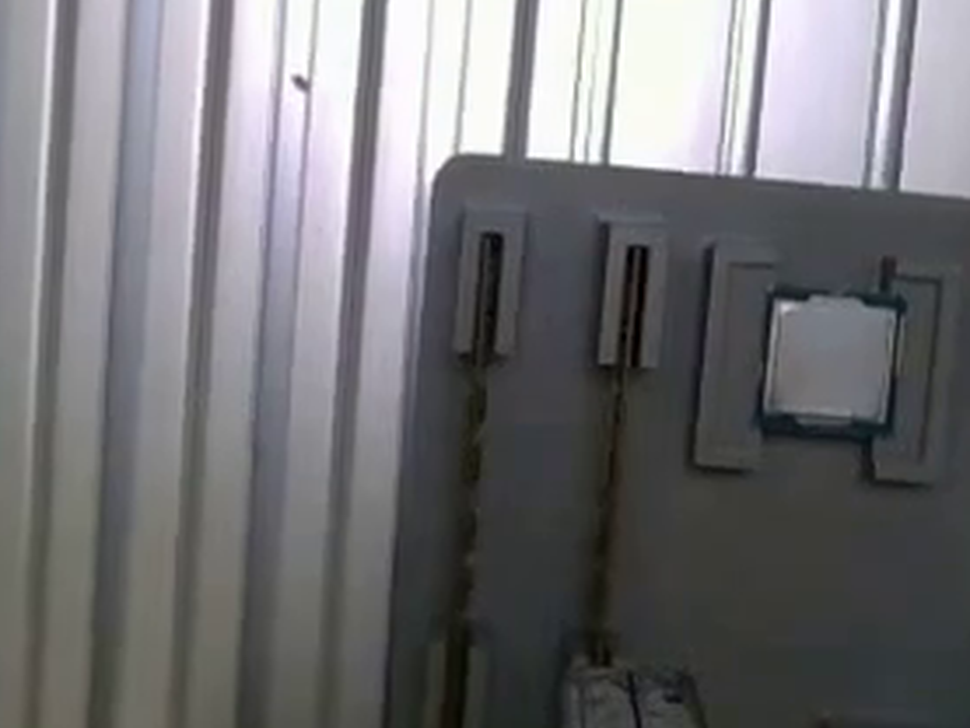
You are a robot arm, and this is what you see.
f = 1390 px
Prompt: When the ram is pulled away from the square silver processor chip near (828, 365), which side of the ram goes last, right or left?
Response: right

Prompt: Which way should the camera pan to push the grey tray near (796, 593) further from the centre of the view, left or right?
Response: left

Prompt: Is the square silver processor chip near (828, 365) farther from the right or left edge of the photo?
Response: left

Prompt: When a scanner sweeps this picture from top to bottom, does it reach the ram earlier than the square silver processor chip near (828, 365)?
Response: no

